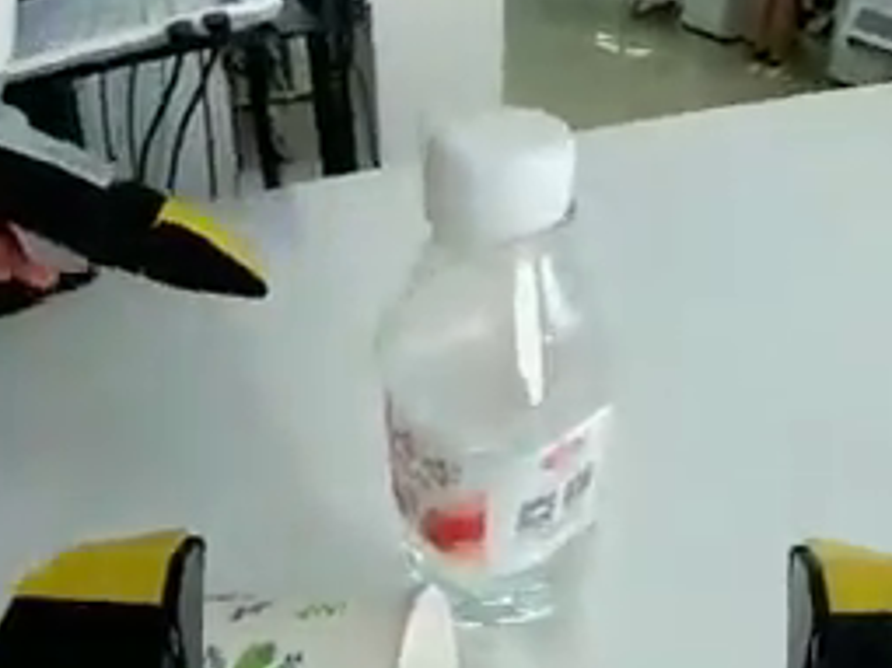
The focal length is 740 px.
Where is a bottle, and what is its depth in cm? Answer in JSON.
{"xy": [494, 365], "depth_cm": 16.0}
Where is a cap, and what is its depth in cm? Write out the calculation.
Pixel: (501, 166)
Edge pixels: (425, 176), (571, 176)
Size in the image = 571 - 425 = 146 px
Physical size ~ 3.0 cm
Depth = focal length * physical size / size in the image = 740 * 3.0 / 146 = 15.2 cm
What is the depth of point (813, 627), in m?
0.08
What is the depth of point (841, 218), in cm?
50.4
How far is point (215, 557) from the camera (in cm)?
25.6
